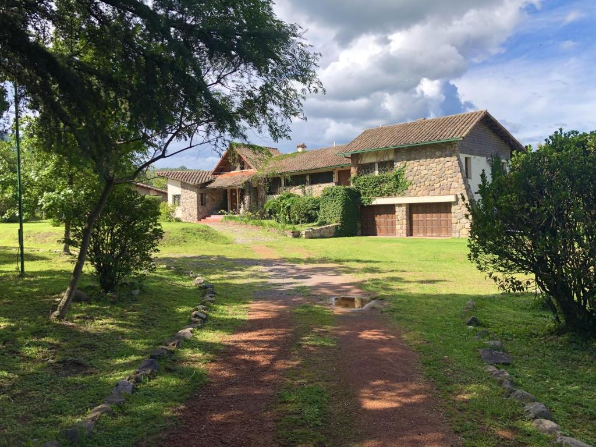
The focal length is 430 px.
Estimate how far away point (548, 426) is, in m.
3.516
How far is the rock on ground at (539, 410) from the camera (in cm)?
374.8
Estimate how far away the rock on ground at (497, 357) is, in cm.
516.0
